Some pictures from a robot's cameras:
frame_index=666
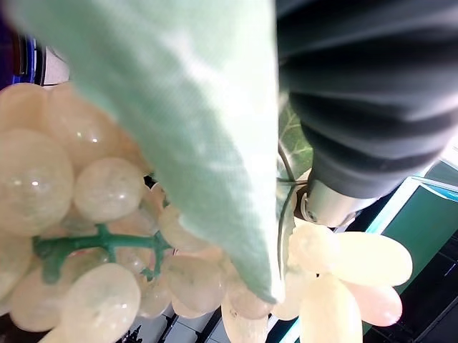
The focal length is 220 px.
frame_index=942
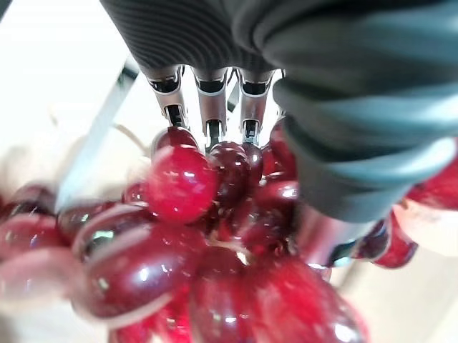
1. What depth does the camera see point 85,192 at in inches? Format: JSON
{"answer_in": 5}
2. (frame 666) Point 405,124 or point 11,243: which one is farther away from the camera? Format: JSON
{"answer": "point 11,243"}
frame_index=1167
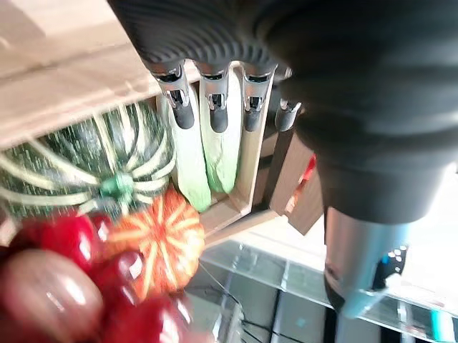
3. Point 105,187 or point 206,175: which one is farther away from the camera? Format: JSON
{"answer": "point 206,175"}
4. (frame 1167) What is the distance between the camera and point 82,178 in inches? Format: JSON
{"answer_in": 9}
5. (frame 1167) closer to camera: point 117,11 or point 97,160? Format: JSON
{"answer": "point 117,11"}
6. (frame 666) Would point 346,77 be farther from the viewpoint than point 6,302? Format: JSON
{"answer": false}
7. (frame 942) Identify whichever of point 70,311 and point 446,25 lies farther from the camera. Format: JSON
{"answer": "point 70,311"}
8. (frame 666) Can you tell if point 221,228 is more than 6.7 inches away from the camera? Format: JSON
{"answer": false}
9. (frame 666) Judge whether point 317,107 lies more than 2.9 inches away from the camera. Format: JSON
{"answer": false}
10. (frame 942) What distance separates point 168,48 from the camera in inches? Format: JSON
{"answer_in": 3}
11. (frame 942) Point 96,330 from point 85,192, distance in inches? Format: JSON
{"answer_in": 3}
